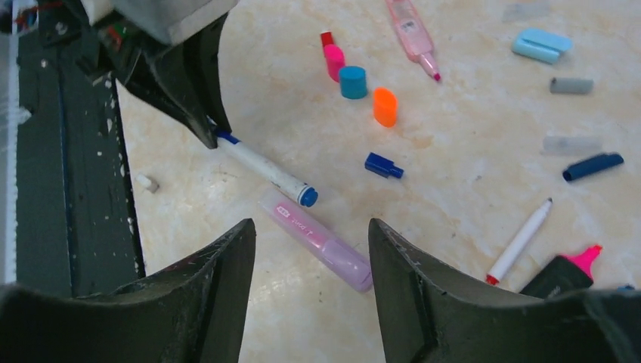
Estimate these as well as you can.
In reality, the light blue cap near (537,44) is 1.0 in wide.
